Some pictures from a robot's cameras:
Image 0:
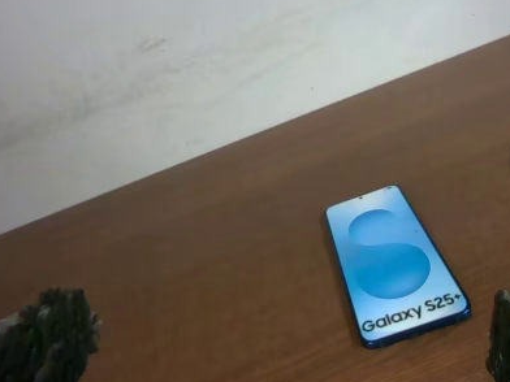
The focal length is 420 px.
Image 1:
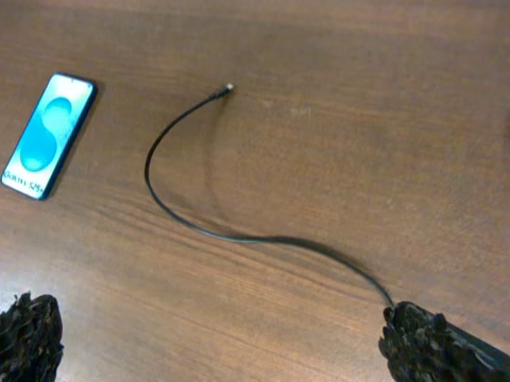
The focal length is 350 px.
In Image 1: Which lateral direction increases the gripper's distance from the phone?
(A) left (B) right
B
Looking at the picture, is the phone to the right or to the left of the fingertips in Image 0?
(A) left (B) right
B
